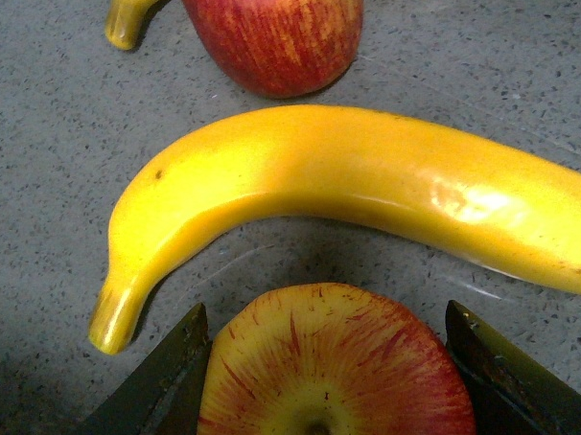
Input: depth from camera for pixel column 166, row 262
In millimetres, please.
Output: Its depth is about 141 millimetres.
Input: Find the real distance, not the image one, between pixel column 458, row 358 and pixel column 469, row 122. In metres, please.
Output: The distance is about 0.111 metres.
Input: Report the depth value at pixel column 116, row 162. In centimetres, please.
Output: Looks like 18.5 centimetres.
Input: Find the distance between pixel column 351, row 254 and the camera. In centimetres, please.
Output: 15.1 centimetres from the camera.
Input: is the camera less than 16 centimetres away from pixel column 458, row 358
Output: yes
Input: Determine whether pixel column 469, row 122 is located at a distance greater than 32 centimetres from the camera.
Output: no
